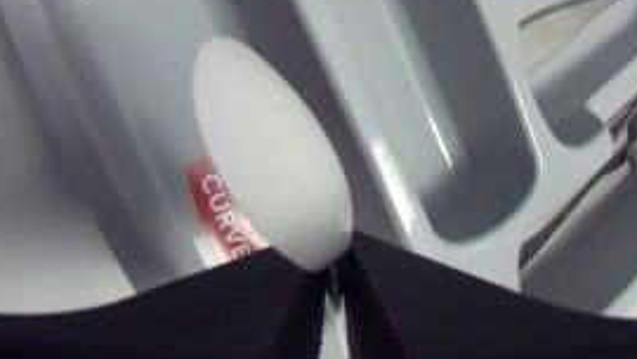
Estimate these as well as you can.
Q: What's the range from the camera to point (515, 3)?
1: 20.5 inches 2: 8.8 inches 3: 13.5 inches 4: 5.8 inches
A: 4
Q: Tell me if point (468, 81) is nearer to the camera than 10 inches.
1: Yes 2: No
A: 1
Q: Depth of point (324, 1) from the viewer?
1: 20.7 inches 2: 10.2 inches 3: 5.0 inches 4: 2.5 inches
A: 3
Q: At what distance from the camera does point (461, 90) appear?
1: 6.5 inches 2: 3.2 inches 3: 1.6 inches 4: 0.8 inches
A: 1
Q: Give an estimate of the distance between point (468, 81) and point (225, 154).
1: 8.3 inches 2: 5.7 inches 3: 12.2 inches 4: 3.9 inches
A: 4
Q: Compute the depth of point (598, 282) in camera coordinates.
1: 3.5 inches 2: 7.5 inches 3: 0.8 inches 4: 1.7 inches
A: 2
